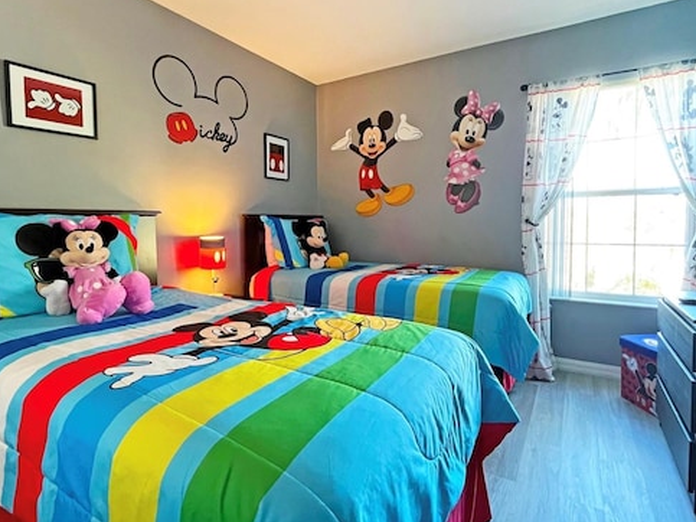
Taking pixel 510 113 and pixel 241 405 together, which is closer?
pixel 241 405

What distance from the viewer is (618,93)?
272 centimetres

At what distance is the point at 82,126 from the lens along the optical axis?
2192mm

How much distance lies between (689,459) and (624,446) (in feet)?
1.45

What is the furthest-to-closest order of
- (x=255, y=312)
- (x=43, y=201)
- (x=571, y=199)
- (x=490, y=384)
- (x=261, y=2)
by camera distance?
(x=571, y=199) > (x=261, y=2) > (x=43, y=201) > (x=255, y=312) > (x=490, y=384)

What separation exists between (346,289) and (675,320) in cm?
181

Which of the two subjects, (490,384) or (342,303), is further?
(342,303)

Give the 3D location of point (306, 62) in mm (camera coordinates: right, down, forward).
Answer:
(-382, -1841, 3461)

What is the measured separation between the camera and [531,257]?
3.00 m

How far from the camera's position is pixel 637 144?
8.94ft

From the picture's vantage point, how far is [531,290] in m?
2.99

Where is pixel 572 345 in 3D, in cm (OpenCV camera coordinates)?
(176, 65, 303)

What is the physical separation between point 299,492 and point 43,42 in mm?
2542

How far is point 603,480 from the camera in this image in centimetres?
179

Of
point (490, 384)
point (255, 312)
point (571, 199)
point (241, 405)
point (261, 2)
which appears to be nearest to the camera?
point (241, 405)

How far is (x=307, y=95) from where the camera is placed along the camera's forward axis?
155 inches

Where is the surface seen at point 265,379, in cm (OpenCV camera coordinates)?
(-22, 31, 105)

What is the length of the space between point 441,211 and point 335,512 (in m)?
3.07

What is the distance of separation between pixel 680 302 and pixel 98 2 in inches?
140

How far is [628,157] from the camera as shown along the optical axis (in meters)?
2.76

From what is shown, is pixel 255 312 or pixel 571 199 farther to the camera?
pixel 571 199

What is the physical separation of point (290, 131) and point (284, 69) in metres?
0.58

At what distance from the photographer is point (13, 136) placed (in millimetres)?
1947
